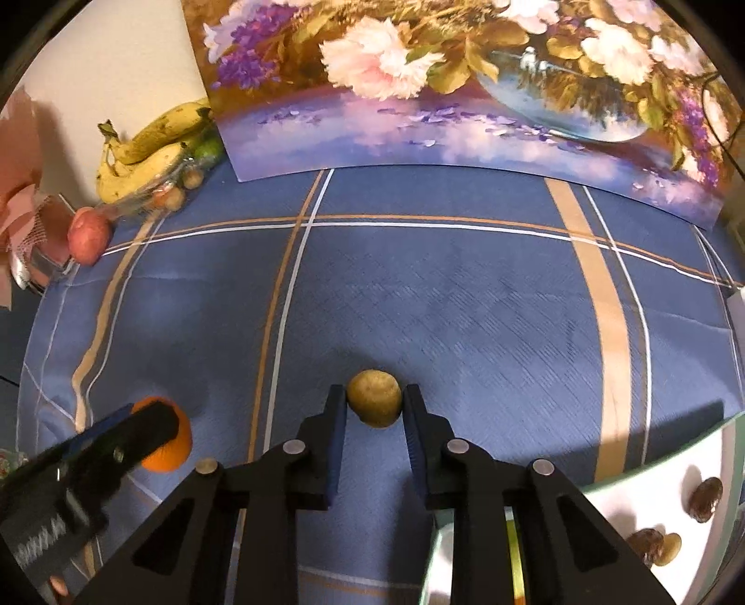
Input: is the small tan round fruit located at (373, 391) less than 1 cm across
True or false?
Output: False.
Input: Moving the small tan round fruit located at (373, 391) toward the flower painting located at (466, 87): up or down, as seen in the picture?
Output: Up.
